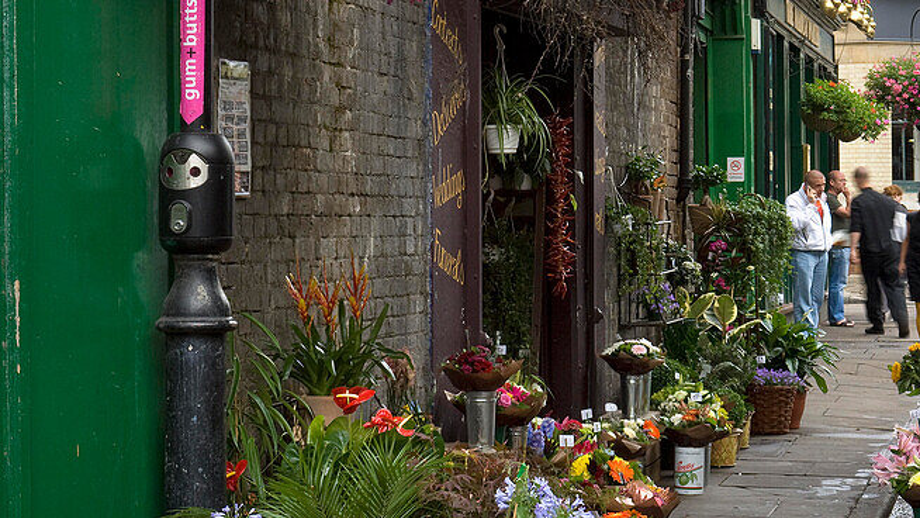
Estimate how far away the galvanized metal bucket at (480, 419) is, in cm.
878.9
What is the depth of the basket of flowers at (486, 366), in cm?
872.7
